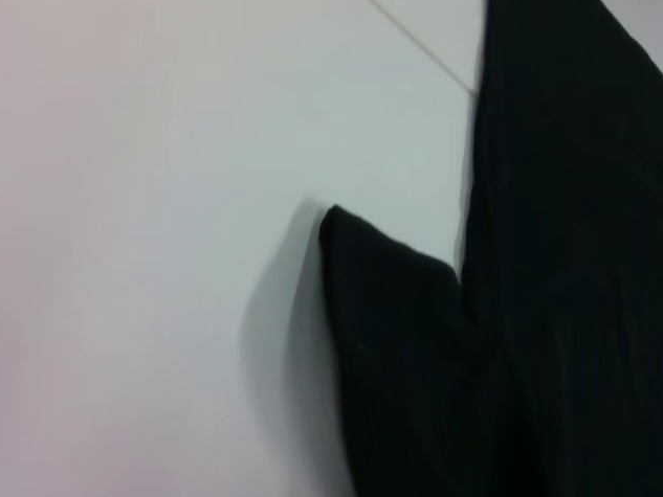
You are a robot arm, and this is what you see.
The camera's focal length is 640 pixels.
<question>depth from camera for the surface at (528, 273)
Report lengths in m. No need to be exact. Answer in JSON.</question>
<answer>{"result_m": 0.32}</answer>
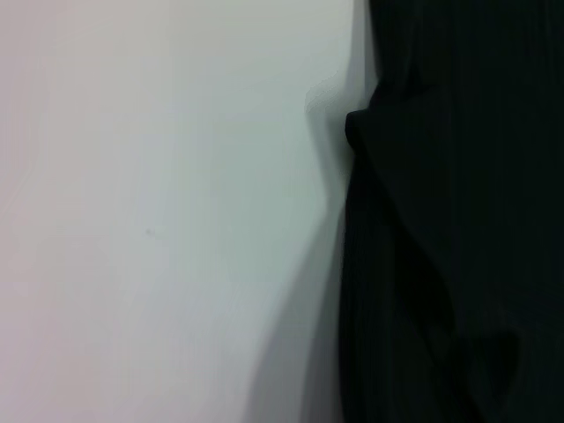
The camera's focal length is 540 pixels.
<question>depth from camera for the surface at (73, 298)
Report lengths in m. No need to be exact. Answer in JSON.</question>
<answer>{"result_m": 0.16}</answer>
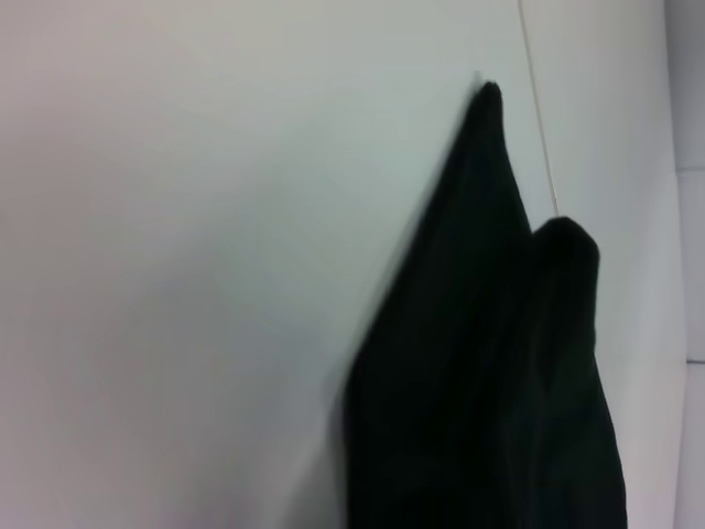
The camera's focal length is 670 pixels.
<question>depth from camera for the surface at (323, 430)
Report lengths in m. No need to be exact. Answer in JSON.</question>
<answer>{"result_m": 0.16}</answer>
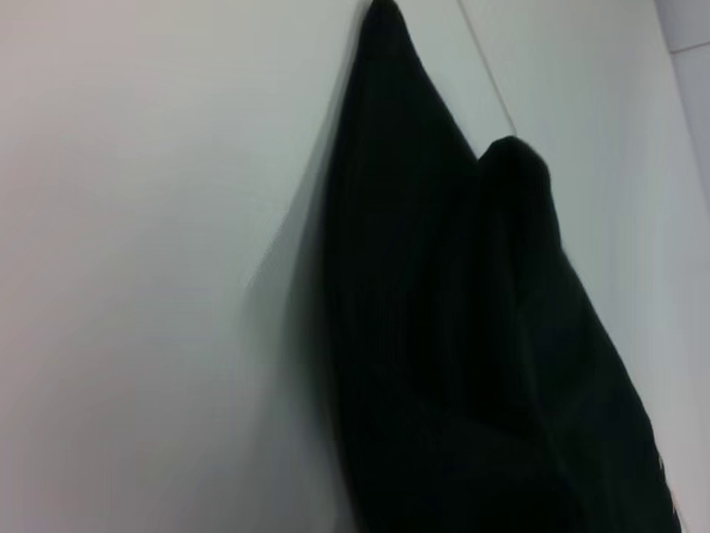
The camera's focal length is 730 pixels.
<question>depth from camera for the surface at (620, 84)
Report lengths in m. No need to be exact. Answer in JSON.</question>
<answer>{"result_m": 0.59}</answer>
